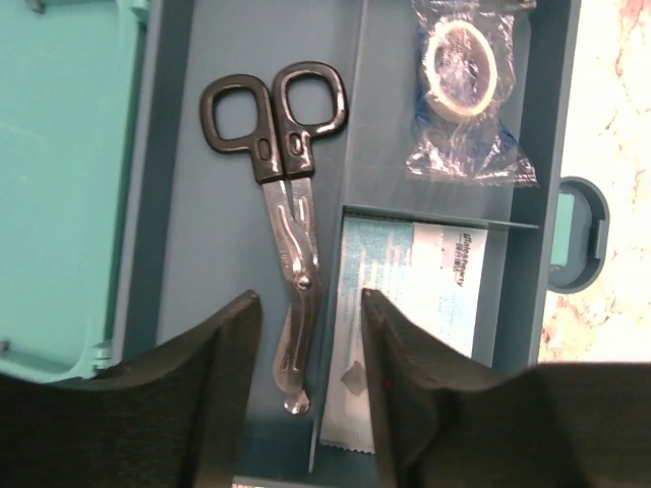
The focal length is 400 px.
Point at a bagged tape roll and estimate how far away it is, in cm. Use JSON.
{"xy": [460, 61], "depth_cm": 16.1}
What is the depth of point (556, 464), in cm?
3.3
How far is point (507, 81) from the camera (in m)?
0.161
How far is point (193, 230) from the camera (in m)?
0.176
